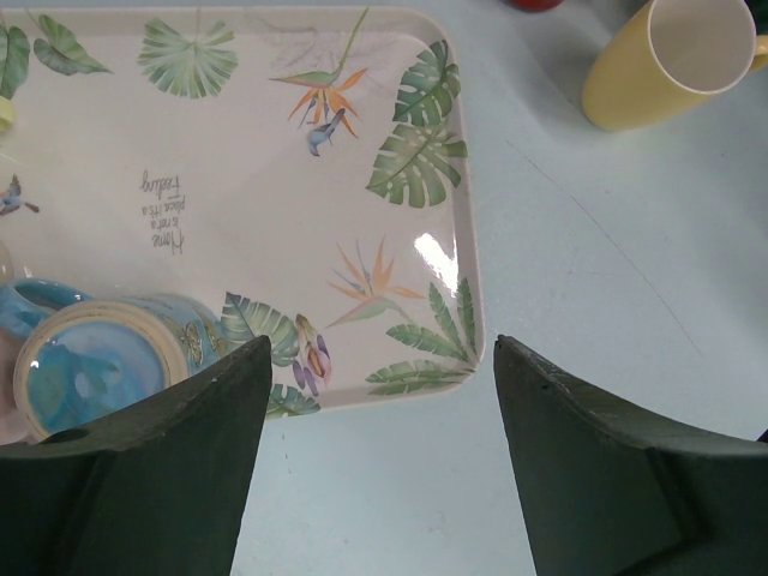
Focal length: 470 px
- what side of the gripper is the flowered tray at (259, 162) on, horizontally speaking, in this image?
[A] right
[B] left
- B
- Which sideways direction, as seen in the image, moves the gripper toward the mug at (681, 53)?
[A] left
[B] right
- B
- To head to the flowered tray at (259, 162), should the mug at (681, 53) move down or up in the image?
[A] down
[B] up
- A
